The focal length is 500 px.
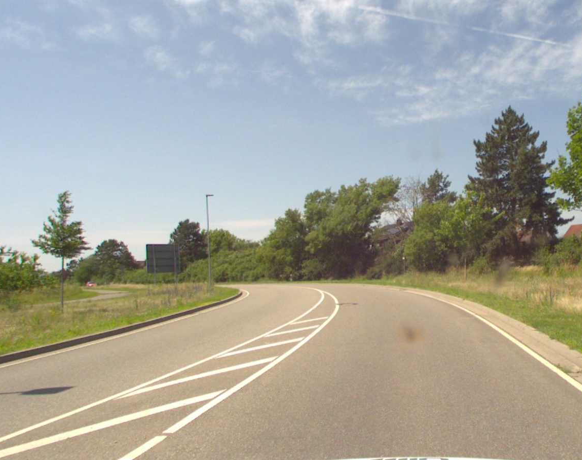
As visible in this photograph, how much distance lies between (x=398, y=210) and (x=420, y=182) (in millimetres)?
4142

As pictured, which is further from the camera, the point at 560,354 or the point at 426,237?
the point at 426,237

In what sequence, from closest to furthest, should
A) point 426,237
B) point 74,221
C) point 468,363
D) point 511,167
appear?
1. point 468,363
2. point 74,221
3. point 511,167
4. point 426,237

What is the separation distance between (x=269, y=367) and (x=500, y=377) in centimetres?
356

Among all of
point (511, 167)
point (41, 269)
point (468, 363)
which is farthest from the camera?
point (41, 269)

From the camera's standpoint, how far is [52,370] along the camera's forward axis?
9582mm

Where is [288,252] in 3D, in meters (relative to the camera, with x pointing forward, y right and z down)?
(66.74, 0.29, 2.86)

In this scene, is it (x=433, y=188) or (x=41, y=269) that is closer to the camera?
(x=41, y=269)

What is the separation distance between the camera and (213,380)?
23.5 ft

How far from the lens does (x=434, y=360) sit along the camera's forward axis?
24.8 ft

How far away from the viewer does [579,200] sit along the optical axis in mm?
16045

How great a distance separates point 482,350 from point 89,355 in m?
7.89

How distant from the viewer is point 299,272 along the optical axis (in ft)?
211

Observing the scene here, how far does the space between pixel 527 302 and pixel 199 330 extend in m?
9.63

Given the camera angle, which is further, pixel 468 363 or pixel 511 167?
pixel 511 167

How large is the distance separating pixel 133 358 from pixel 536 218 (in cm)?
3385

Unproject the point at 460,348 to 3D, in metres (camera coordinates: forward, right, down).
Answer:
(8.36, 3.03, 2.08)

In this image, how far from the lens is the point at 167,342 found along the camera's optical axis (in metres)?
12.2

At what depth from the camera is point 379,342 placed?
9646 mm

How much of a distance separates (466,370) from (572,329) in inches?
139

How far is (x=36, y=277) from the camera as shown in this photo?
156 ft

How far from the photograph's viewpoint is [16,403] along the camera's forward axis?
710cm

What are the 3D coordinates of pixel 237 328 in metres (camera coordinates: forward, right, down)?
(13.93, -1.30, 2.63)
